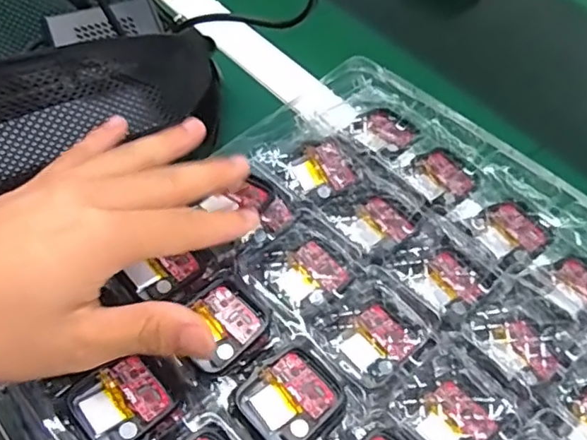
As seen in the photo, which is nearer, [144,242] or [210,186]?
[144,242]

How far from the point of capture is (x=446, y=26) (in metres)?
1.207

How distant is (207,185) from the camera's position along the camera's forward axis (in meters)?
0.278

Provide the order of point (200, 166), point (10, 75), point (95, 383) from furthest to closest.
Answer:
point (10, 75)
point (200, 166)
point (95, 383)

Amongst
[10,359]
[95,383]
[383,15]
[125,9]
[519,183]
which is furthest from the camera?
[383,15]

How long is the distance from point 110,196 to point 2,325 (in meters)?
0.067

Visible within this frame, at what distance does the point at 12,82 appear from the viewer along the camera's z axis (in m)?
0.311

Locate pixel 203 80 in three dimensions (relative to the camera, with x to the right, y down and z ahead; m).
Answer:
(-0.066, -0.102, 0.413)

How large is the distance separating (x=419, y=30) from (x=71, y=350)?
1145mm

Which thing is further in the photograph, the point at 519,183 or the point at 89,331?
the point at 519,183

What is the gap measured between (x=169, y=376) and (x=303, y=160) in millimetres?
157

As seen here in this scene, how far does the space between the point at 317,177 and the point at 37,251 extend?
18.2 centimetres

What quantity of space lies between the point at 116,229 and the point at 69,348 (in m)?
0.051

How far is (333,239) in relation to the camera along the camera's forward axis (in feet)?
1.031

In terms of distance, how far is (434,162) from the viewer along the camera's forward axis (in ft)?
1.204

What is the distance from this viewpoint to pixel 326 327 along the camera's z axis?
0.928 feet

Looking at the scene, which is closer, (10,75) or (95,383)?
(95,383)

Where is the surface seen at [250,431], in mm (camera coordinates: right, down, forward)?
(-19, 94, 247)

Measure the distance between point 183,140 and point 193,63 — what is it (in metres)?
0.135

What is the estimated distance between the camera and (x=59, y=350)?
0.703ft

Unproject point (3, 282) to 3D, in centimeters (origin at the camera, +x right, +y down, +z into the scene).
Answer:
(-11.0, 2.4, 20.5)

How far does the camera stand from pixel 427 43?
122.5 centimetres

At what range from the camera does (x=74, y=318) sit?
0.215m
